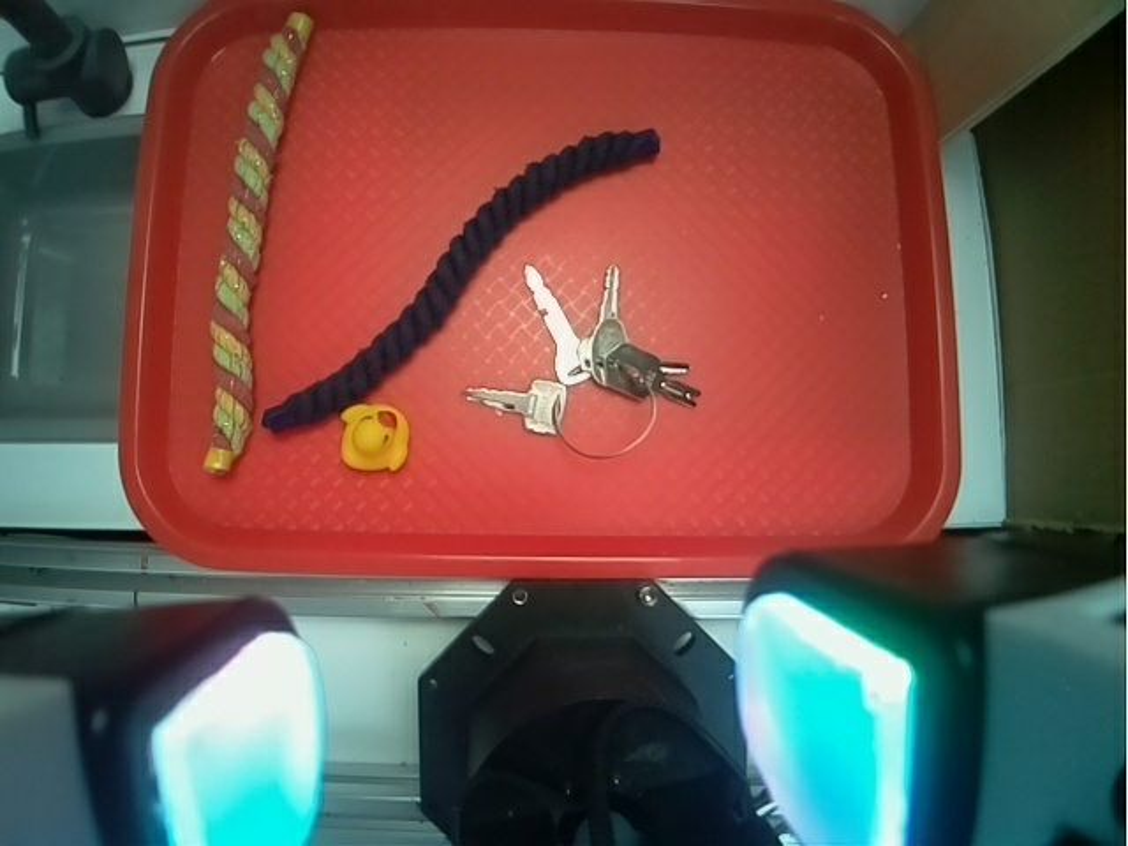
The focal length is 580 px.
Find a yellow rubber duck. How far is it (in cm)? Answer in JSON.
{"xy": [372, 439], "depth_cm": 26.6}
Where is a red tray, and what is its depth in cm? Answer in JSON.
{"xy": [829, 476], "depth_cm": 28.3}
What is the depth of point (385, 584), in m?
0.279
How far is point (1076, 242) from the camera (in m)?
0.251
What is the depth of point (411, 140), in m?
0.296
